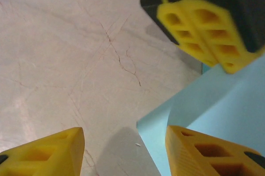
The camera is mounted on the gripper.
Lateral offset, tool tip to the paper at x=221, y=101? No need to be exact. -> 6 cm to the right
